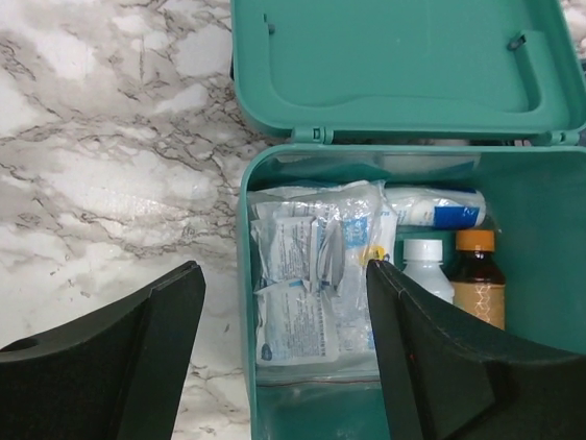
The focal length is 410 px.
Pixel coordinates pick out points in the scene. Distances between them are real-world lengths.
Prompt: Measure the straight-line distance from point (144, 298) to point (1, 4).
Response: That's roughly 30.1 centimetres.

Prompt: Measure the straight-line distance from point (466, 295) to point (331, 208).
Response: That's roughly 13.8 centimetres.

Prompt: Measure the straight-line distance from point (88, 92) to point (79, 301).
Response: That's roughly 14.9 centimetres.

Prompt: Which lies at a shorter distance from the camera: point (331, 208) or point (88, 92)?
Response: I'd say point (331, 208).

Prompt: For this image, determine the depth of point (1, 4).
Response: Around 28.8 centimetres.

